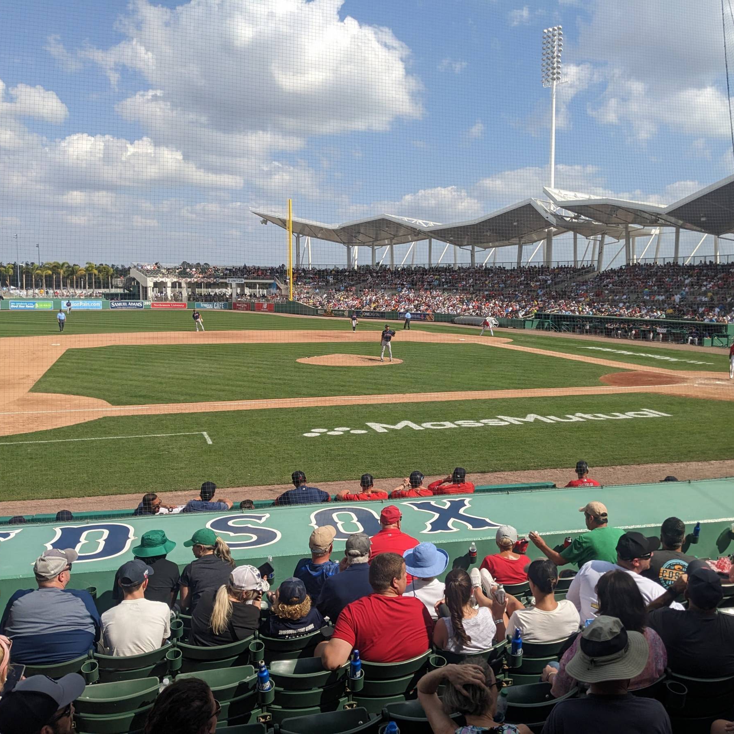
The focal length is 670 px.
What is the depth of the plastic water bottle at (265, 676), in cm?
362.5
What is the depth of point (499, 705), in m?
3.074
